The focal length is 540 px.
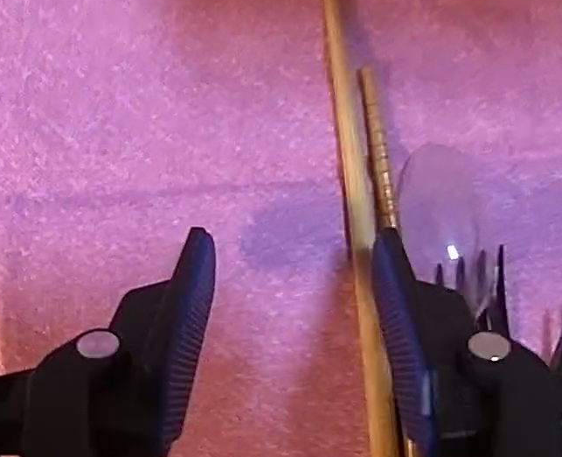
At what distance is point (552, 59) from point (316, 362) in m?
0.12

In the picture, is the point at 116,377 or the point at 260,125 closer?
the point at 116,377

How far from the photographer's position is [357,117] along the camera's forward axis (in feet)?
0.48

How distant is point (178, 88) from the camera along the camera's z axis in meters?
0.14

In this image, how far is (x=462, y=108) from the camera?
0.496 feet

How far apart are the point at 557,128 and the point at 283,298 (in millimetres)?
101

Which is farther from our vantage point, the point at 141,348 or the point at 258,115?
the point at 258,115

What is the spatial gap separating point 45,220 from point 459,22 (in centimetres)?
13.7

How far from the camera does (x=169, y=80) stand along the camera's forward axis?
5.62 inches

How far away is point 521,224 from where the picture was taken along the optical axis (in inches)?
5.91

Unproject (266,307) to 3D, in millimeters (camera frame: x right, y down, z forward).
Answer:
(-4, 21, 141)

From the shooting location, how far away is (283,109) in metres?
0.15

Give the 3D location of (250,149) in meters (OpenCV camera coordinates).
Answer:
(-0.008, -0.021, 0.144)

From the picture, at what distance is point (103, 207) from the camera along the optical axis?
0.453 feet

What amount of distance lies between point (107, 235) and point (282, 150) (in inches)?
2.06

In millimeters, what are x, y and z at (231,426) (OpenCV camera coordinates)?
(-13, 54, 137)

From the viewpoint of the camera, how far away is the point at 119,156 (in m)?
0.14

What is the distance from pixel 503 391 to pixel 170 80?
115 millimetres

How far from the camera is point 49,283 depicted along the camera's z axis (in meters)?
0.14

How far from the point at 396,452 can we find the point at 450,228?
6.6 centimetres

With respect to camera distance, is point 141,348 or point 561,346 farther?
point 561,346
